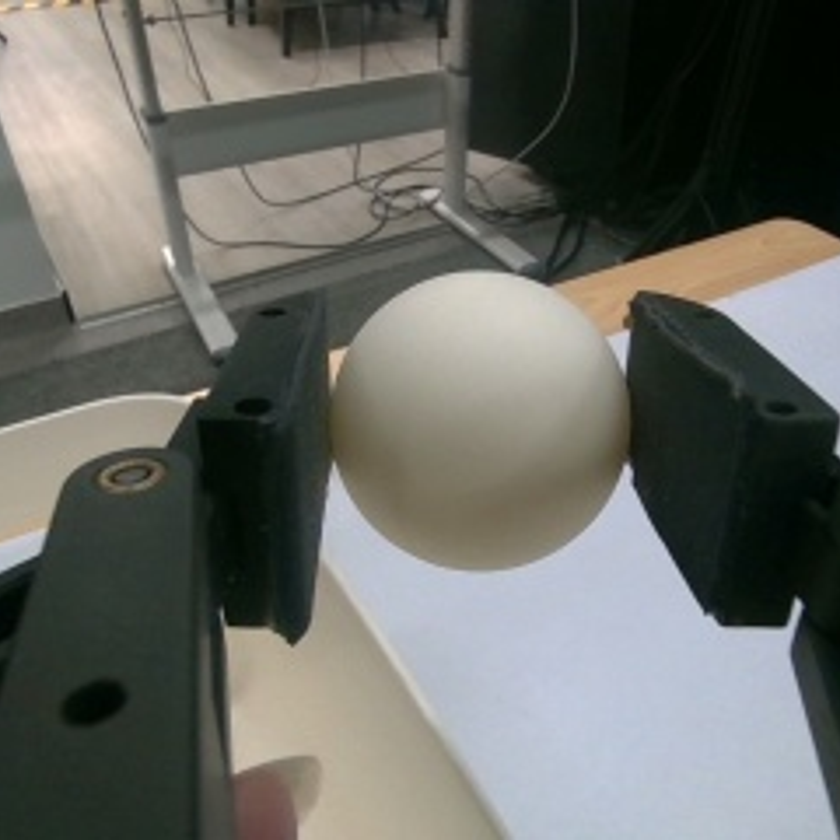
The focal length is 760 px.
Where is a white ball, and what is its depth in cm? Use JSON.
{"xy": [477, 393], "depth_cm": 10.5}
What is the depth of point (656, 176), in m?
1.910
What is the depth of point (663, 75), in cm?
177.6
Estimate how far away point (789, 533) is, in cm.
8.4
